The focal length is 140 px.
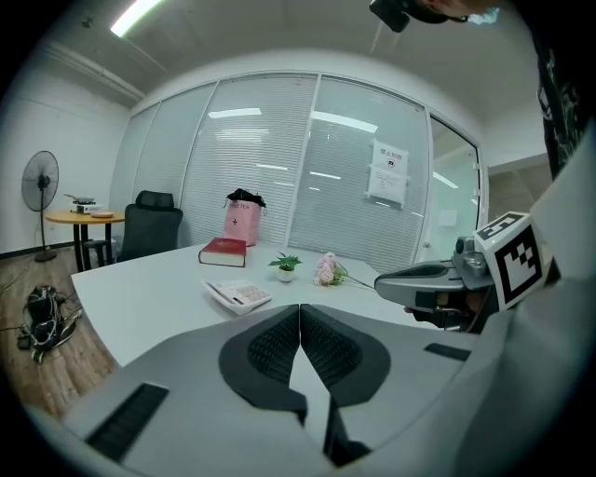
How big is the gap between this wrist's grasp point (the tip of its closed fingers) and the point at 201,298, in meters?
0.305

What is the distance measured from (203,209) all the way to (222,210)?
0.206 m

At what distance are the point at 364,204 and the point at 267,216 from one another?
29.97 inches

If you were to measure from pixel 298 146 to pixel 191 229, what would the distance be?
1.210 m

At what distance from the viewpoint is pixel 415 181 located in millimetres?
954

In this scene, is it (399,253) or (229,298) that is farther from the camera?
(399,253)

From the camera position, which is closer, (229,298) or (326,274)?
(229,298)

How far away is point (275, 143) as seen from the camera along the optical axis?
1012mm

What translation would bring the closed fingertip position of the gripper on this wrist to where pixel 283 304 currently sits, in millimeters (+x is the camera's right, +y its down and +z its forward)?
(-44, 121, 236)

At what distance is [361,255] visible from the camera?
1061 mm

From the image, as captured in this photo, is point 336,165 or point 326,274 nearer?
point 326,274

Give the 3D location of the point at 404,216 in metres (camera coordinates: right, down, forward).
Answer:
(0.892, -0.173, 0.999)

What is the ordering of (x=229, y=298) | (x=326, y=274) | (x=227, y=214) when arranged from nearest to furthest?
(x=229, y=298), (x=326, y=274), (x=227, y=214)

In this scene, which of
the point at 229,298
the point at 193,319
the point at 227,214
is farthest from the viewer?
the point at 227,214

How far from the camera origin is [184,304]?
24.3 cm

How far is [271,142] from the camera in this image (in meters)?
1.013

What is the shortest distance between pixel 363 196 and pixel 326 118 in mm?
726

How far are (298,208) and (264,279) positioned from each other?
70.7 cm

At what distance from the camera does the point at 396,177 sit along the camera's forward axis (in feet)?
3.144

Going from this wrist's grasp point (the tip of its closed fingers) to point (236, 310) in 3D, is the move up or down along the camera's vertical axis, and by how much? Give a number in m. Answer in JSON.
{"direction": "down", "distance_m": 0.094}

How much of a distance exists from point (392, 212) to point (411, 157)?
0.548m

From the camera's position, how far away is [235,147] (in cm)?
104.0

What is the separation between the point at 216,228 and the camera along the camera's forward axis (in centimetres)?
112.7

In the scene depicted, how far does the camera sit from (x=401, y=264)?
3.421ft

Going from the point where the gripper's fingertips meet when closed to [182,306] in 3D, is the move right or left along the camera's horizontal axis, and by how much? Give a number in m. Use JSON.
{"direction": "left", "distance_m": 0.254}

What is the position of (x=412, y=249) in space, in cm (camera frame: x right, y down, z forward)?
(99.6, 10.3, 102.2)

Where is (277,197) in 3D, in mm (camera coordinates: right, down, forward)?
(-156, -305, 1058)
